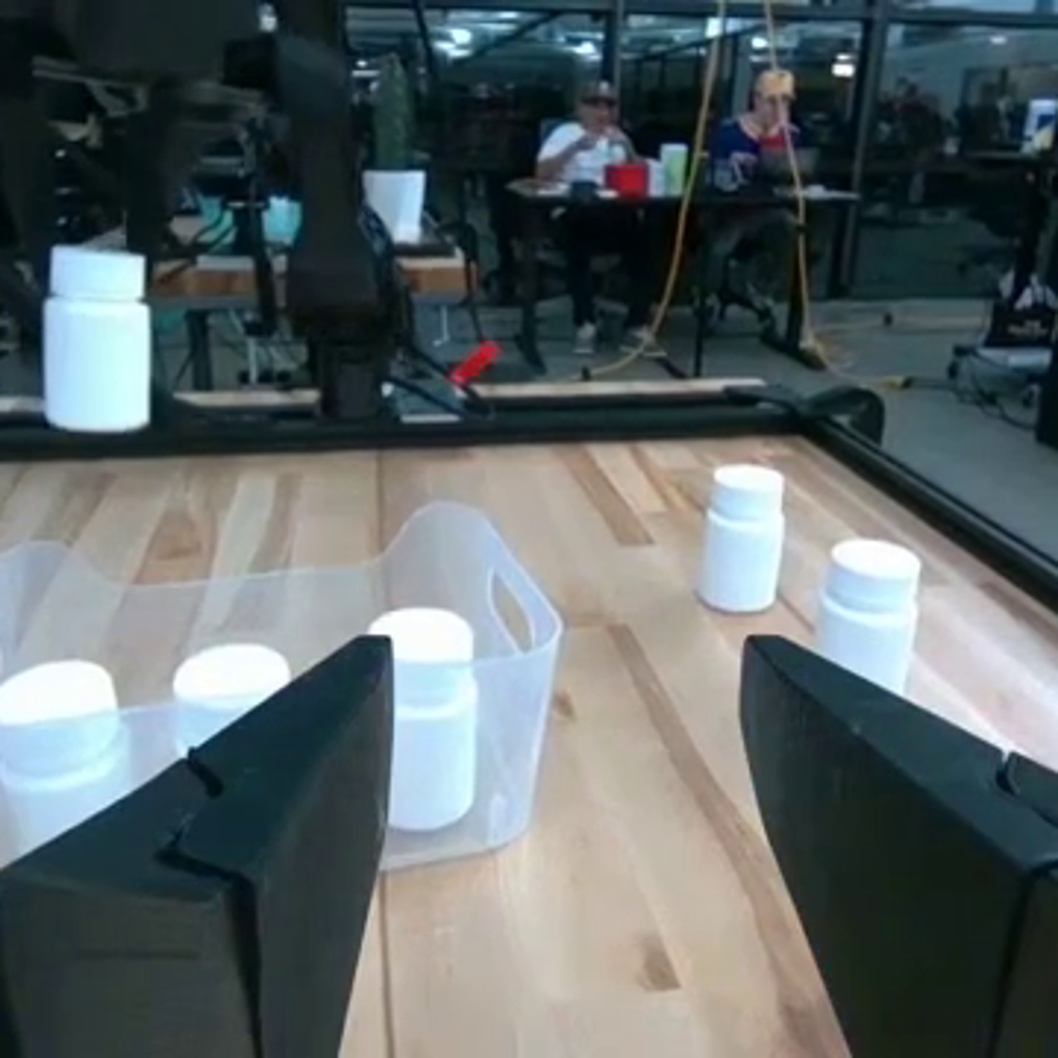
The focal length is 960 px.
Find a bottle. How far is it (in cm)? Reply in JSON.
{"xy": [742, 568], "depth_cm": 50.0}
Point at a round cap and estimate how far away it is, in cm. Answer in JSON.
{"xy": [871, 583], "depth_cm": 39.2}
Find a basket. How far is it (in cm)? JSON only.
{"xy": [48, 615], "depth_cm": 40.5}
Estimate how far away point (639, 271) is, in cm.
454.1
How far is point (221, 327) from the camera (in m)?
1.757
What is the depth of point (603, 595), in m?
0.527
